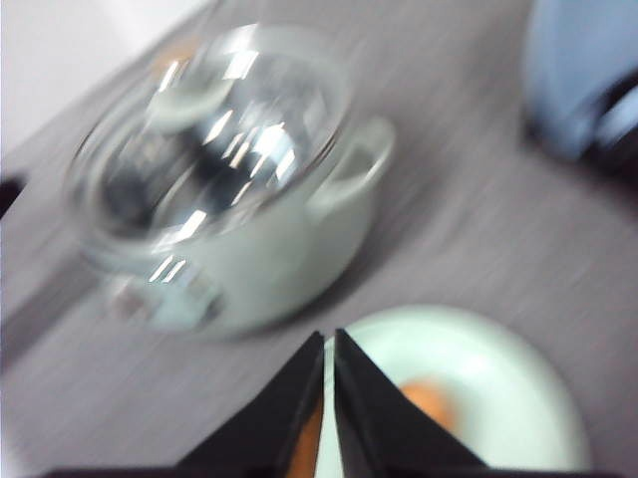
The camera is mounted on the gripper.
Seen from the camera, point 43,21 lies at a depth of 705 millimetres.
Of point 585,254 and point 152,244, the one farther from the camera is point 585,254.
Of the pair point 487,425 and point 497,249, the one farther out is point 497,249.
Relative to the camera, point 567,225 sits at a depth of 396 millimetres.
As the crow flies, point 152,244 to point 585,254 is 339 millimetres.
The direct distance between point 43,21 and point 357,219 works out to 659 millimetres.
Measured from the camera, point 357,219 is 377 millimetres away.
